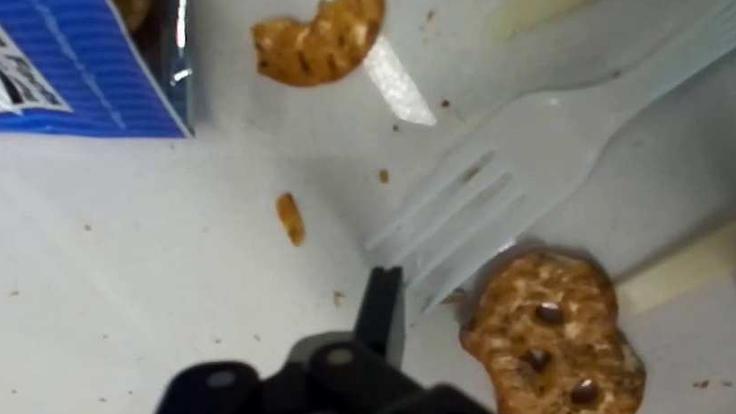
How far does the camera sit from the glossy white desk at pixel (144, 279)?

It's about 18.3 centimeters away.

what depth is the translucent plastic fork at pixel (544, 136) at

15.4 centimeters or so.

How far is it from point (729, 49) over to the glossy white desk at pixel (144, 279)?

About 15.6 centimeters apart.

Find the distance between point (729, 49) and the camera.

Approximately 14.1 centimeters.

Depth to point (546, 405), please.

Its depth is about 17.3 centimeters.

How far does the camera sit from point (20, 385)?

Point (20, 385) sits about 19.9 centimeters away.

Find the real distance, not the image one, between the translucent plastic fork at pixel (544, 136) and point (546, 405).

Somewhere around 7.4 centimeters.

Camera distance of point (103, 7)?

The depth is 12.9 centimeters.

